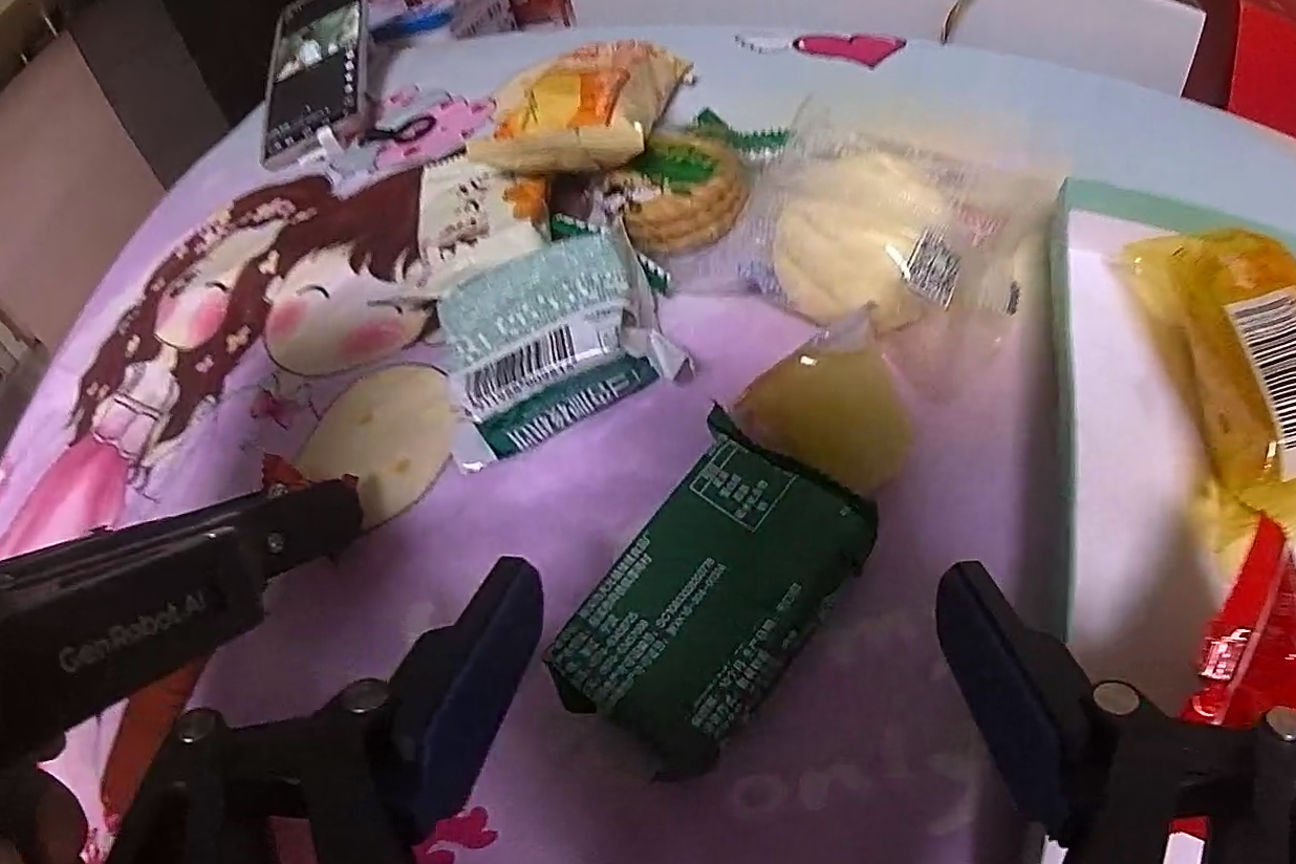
Find the true width of the dark green packet at (711, 608). Answer in cm. Tell me briefly.
Approximately 4.3 centimeters.

Estimate the camera's range to the yellow barcoded packet at (1258, 375). Answer in cm. Tell me briefly.
12.1 centimeters.

the depth at the dark green packet at (711, 608)? Answer in cm. Tell me briefly.
That's 13.1 centimeters.

